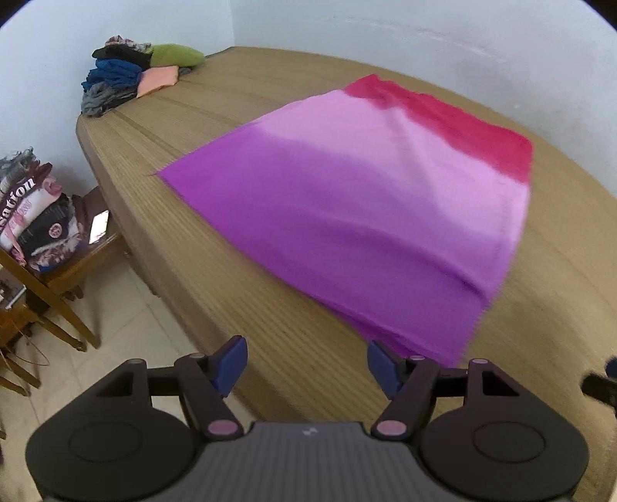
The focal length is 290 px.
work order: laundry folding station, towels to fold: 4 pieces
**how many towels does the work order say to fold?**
4 pieces

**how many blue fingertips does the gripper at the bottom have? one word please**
two

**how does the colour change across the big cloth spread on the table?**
it fades from purple through pale pink to a bright pinkish red at the far end.

**how far away is the wooden chair at column 58, row 270 from the spot at column 216, row 128
A rough figure will do.**
about 781 millimetres

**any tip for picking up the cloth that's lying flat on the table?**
pinch an edge or corner and lift gently

